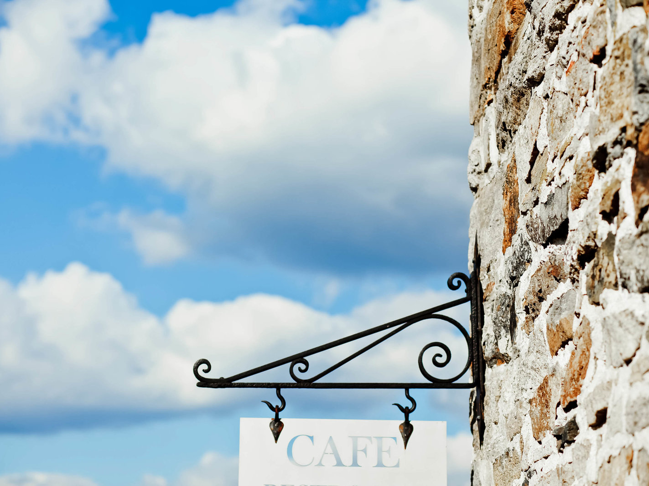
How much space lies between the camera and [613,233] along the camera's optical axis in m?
1.39

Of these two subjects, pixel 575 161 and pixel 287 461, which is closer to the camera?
pixel 575 161

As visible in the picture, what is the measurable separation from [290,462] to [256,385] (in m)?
0.32

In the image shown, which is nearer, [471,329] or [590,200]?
[590,200]

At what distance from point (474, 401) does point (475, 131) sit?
1.11m

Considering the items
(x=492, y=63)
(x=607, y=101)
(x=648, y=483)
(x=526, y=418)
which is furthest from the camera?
(x=492, y=63)

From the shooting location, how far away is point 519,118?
7.55 feet

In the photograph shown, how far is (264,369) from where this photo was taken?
2.75 meters

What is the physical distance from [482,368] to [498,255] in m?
0.48

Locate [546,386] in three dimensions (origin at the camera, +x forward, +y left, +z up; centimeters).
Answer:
(190, -58, -38)

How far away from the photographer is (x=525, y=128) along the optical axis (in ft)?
7.31

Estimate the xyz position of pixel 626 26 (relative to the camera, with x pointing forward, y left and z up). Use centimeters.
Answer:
(133, -55, 40)

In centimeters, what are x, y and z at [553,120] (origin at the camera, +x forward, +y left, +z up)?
(187, -59, 31)

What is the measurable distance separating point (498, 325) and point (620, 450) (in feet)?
3.91

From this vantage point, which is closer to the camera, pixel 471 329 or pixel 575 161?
pixel 575 161

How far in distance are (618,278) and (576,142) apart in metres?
0.42

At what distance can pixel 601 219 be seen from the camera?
147cm

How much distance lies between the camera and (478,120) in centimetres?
299

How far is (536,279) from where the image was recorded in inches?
80.1

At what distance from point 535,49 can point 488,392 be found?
4.09 ft

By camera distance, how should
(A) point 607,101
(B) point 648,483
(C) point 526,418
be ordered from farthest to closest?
(C) point 526,418 > (A) point 607,101 > (B) point 648,483

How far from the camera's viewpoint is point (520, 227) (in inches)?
88.4

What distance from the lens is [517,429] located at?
2.21 metres
